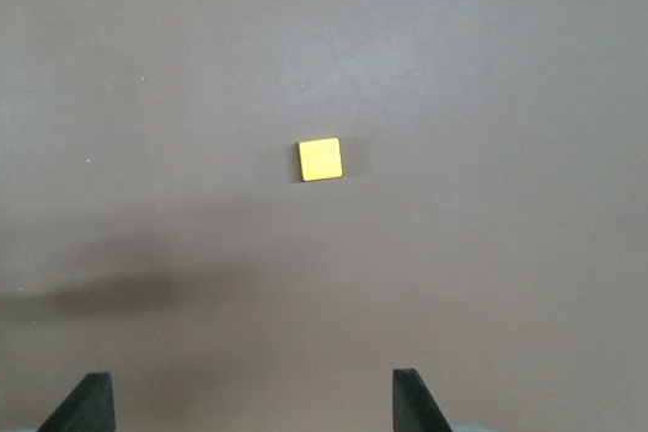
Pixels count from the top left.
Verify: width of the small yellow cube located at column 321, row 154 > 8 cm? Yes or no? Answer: no
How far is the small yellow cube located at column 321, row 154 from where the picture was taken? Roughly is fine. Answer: 0.63 m
